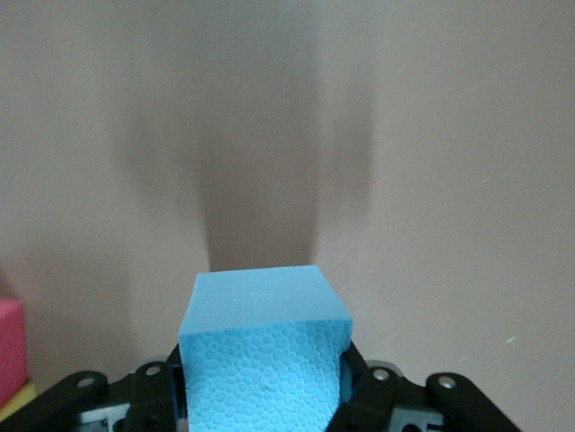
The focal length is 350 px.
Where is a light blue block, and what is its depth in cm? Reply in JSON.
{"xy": [266, 332], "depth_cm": 11.8}
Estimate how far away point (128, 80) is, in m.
0.19
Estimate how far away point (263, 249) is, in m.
0.21
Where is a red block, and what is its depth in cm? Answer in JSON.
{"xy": [11, 308], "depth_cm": 21.7}
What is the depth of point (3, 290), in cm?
21.9
